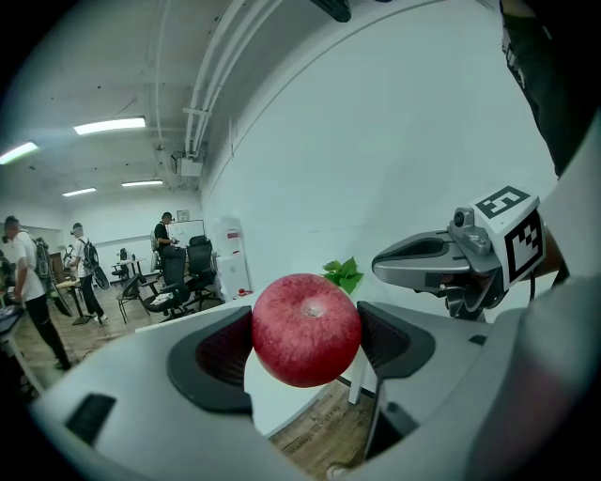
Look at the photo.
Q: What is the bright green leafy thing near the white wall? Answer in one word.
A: Plant
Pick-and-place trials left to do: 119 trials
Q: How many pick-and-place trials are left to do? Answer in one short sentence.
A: There are 119 trials left to do.
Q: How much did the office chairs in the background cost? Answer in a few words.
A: Can't tell from the photo
Q: Please identify which of the apple located at x=306, y=328 and pixel x=175, y=271 is nearest the camera.
A: the apple located at x=306, y=328
Q: The apple located at x=306, y=328 is how far from pixel x=180, y=255?
A: 2239 millimeters
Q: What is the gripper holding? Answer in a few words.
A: A red apple
